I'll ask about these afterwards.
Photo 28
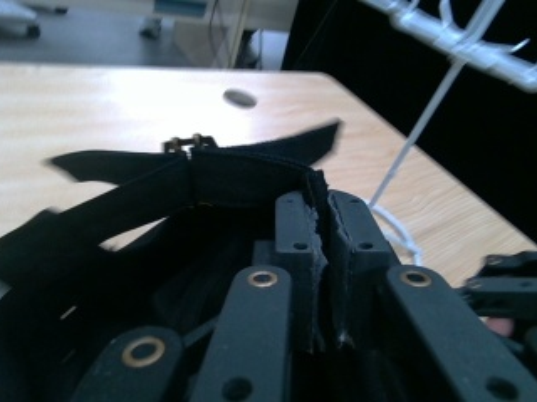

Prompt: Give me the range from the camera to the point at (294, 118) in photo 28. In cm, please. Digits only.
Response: 53.0

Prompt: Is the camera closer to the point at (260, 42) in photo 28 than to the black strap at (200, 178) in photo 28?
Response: no

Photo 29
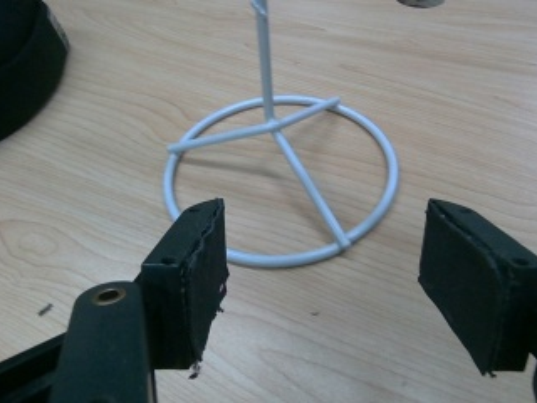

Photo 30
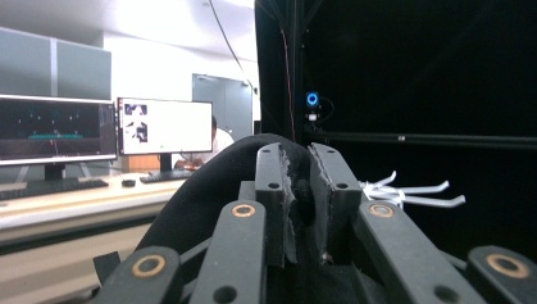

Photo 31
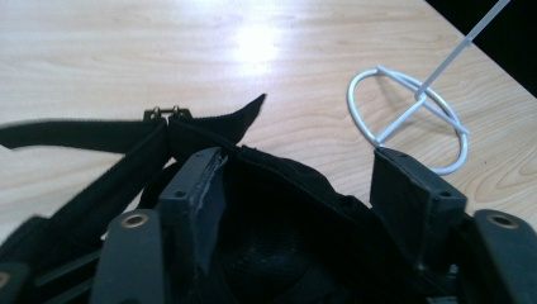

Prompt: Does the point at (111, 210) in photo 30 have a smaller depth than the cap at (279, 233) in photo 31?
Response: no

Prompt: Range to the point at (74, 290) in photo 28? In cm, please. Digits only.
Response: 12.2

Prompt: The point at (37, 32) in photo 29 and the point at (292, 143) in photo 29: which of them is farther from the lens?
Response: point at (37, 32) in photo 29

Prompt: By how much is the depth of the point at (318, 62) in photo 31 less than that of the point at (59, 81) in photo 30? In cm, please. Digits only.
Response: 141.2

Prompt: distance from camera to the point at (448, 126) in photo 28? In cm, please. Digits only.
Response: 118.9

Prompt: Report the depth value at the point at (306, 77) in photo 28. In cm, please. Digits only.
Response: 66.3

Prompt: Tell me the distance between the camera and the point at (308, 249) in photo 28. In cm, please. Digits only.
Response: 7.8

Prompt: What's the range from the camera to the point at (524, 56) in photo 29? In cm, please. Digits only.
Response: 27.5

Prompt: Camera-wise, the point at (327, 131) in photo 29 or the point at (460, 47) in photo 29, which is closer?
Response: point at (327, 131) in photo 29

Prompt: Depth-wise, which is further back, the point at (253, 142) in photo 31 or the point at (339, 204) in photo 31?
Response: point at (253, 142) in photo 31

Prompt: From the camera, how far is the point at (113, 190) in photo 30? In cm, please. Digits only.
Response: 142.8

